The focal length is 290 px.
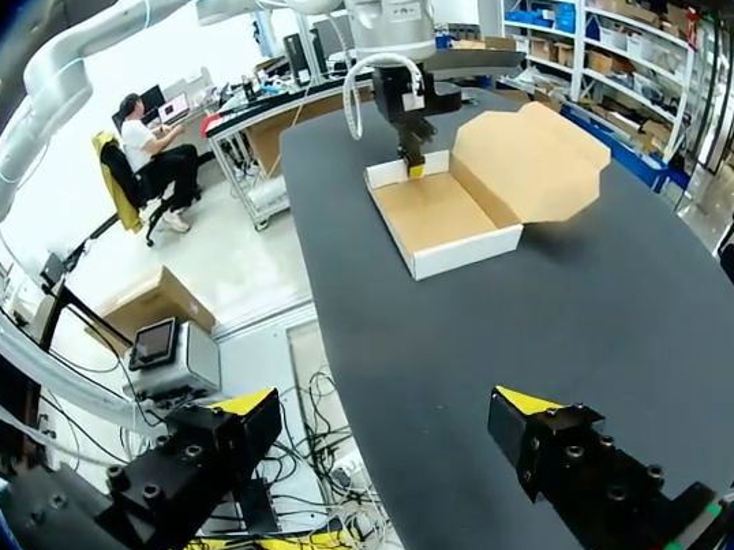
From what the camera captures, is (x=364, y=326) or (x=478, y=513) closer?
(x=478, y=513)

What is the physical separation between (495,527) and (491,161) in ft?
1.44

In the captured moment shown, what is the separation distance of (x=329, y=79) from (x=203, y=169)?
2.29m

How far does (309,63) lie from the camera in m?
1.11

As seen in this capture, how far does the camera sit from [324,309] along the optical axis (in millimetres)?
320

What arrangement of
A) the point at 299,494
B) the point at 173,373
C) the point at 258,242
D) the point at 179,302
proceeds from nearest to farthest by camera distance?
1. the point at 299,494
2. the point at 173,373
3. the point at 179,302
4. the point at 258,242

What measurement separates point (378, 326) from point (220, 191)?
2.51 metres

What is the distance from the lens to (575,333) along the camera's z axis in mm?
239

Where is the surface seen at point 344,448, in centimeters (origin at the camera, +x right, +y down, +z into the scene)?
(-8.7, 59.3, 86.0)

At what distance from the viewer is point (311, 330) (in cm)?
118.7

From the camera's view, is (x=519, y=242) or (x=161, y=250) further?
(x=161, y=250)

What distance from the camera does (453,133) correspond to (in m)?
0.56

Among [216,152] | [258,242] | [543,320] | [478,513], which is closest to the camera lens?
[478,513]

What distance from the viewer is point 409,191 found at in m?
0.43

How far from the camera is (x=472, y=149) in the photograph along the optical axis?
1.311 feet

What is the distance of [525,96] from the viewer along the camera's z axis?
1837 mm

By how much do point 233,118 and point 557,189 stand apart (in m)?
1.43

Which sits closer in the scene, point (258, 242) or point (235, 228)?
point (258, 242)

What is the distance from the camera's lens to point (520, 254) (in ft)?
1.04

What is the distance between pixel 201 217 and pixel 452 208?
89.82 inches

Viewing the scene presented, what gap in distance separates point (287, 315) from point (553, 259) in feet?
3.69

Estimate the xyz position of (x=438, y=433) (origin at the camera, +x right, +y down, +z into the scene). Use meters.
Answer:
(0.060, 0.135, 0.214)

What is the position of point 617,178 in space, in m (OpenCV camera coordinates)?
(0.503, -0.213, 0.395)
